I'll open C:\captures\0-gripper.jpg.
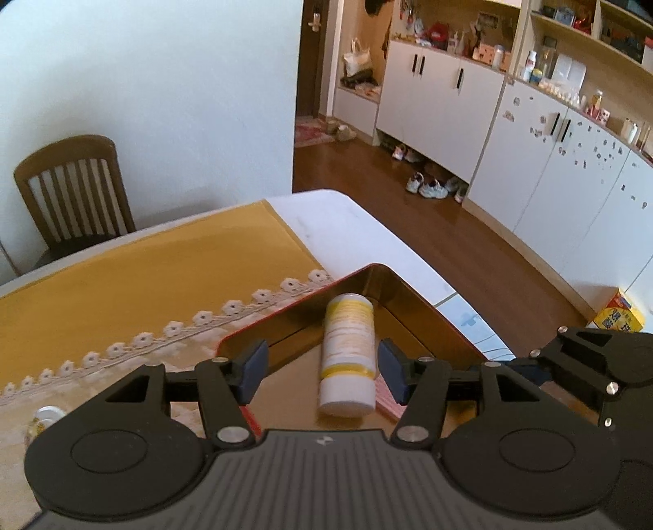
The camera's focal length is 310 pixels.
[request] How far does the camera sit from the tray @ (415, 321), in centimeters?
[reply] About 29.2 cm from the camera.
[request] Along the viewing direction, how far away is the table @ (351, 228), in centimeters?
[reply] Approximately 43.8 cm.
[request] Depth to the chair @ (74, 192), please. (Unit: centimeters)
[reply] I'd say 73.0 cm.
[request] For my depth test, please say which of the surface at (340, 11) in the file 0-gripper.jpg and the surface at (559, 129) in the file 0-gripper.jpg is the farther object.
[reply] The surface at (340, 11) in the file 0-gripper.jpg, I'd say.
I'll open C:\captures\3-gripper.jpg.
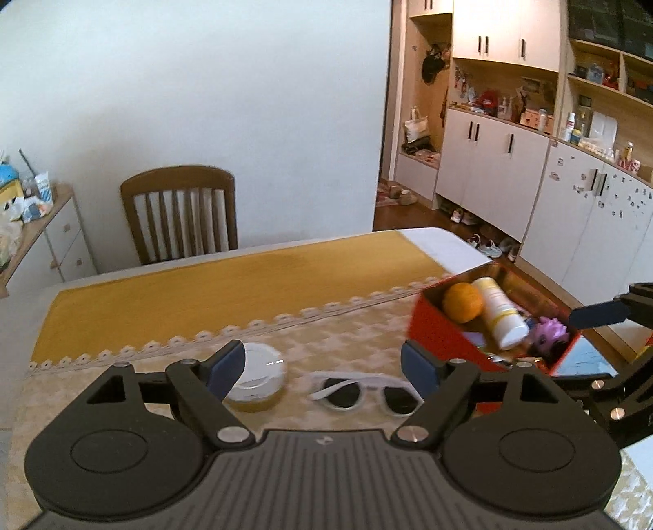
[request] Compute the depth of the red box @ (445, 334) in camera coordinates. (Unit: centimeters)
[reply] Somewhere near 31.0 cm.
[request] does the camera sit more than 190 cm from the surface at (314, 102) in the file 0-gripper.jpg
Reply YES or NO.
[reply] YES
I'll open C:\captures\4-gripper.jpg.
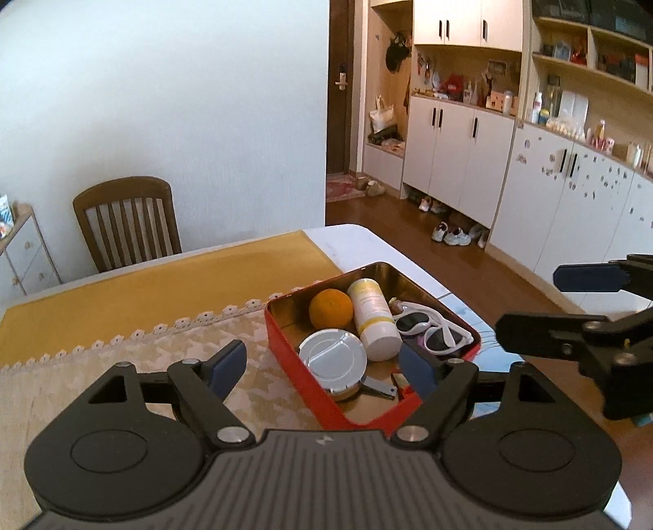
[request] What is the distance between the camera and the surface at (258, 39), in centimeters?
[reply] 87.5 cm, roughly.
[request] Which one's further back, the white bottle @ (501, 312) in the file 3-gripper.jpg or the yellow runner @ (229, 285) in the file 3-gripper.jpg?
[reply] The yellow runner.
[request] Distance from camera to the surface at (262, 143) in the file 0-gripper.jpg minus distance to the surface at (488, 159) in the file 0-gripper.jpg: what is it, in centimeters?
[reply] Approximately -47.8 cm.
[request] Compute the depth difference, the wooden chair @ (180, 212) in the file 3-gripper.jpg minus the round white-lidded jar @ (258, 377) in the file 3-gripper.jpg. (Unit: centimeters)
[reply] by 74.9 cm
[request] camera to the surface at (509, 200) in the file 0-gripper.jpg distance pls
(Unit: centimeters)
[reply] About 157.6 cm from the camera.
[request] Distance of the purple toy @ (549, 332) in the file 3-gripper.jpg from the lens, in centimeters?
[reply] About 30.3 cm from the camera.
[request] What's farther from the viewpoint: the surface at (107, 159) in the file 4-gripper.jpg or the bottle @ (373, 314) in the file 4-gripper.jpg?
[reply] The surface at (107, 159) in the file 4-gripper.jpg, I'd say.
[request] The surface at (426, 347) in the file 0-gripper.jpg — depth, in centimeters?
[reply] Roughly 29.4 cm.
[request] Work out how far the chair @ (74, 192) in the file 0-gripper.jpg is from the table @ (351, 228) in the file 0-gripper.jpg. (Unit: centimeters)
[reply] The distance is about 93.0 cm.
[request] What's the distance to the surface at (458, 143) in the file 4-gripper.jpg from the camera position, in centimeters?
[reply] About 189.1 cm.
